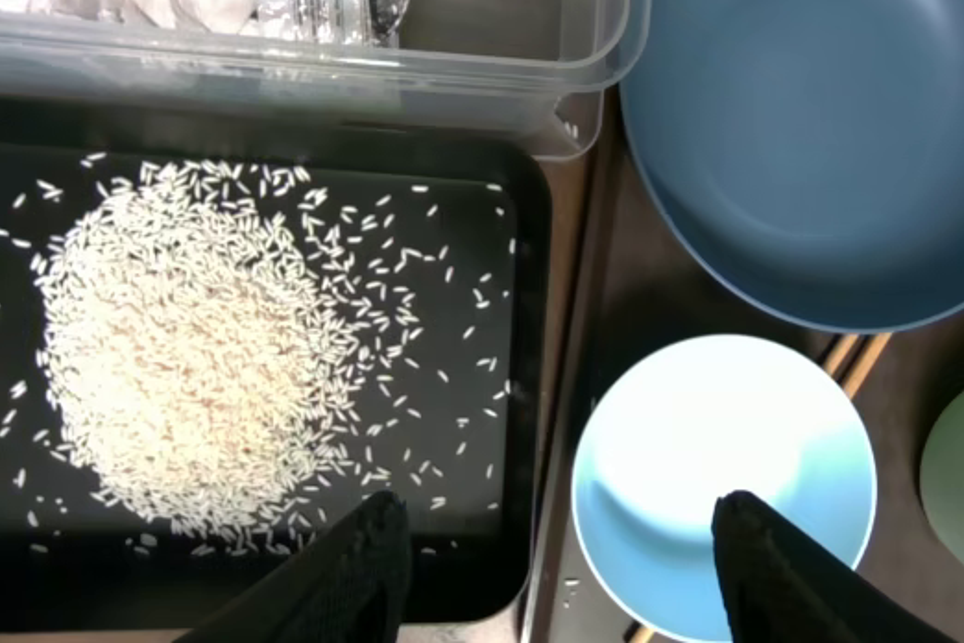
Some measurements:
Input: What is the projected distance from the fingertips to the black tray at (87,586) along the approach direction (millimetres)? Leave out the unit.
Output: 94
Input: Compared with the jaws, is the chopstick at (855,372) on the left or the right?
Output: right
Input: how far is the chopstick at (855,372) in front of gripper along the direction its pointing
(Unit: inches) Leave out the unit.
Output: 6.9
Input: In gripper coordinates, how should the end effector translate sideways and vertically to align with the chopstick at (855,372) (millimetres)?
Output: right: 144, then down: 81
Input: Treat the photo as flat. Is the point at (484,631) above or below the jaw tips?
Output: below
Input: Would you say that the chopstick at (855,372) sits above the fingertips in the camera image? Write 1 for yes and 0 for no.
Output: 1
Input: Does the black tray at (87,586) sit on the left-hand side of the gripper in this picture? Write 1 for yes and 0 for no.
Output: 1
